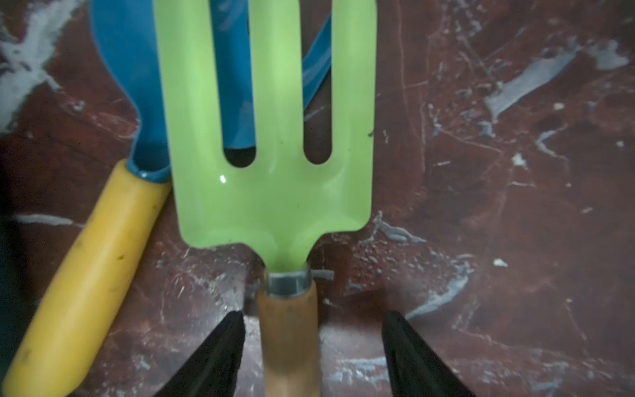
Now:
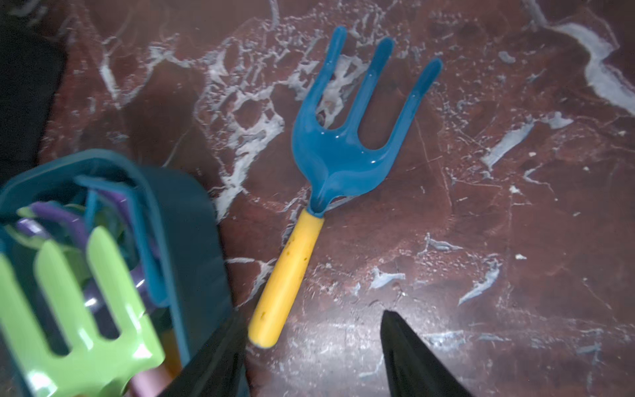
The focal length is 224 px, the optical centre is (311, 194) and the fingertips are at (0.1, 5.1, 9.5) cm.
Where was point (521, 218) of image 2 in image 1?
[516, 206]
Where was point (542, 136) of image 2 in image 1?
[581, 78]
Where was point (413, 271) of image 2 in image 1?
[347, 269]
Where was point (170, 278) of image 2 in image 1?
out of view
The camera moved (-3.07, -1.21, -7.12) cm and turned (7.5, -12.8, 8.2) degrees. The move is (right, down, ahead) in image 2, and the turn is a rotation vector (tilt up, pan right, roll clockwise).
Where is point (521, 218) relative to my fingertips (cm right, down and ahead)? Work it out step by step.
In image 1: (516, 206)
Lens distortion: small
Corrected for the turn = (516, 206) rotated by (-7.5, 12.8, -8.2) degrees = (638, 201)
Disparity in x = 638 - 521 = 117 px
Pixels from centre = 638 - 311 = 327 px
Depth = (focal length · move right - pixels from centre · move ahead) / disparity = (224 · (-3.07) - 327 · (-7.12)) / 117 = (-687.68 - (-2328.24)) / 117 = 1640.56 / 117 = 14.0 cm
Right of the camera = (x - centre x) · depth / focal length = (521 - 311) · 14.0 / 224 = 13.1 cm
Down from the camera = (y - centre y) · depth / focal length = (218 - 194) · 14.0 / 224 = 1.5 cm
Offset = (right, down, depth) - fingertips = (13.1, 1.5, 14.0) - (0.1, 5.1, 9.5) = (13.0, -3.6, 4.5) cm
If I closed now, would that point be between the fingertips? no
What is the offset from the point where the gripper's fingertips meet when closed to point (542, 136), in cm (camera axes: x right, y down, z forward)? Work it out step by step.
In image 1: (581, 78)
Lens distortion: small
Corrected for the turn = (581, 78) rotated by (-7.5, 12.8, -8.2) degrees = (688, 28)
Disparity in x = 688 - 542 = 146 px
Pixels from centre = 688 - 311 = 377 px
Depth = (focal length · move right - pixels from centre · move ahead) / disparity = (224 · (-3.07) - 377 · (-7.12)) / 146 = (-687.68 - (-2684.24)) / 146 = 1996.56 / 146 = 13.7 cm
Right of the camera ≈ 14.2 cm
Down from the camera ≈ -3.3 cm
Offset = (right, down, depth) - fingertips = (14.2, -3.3, 13.7) - (0.1, 5.1, 9.5) = (14.1, -8.4, 4.2) cm
If I closed now, would that point be between the fingertips? no
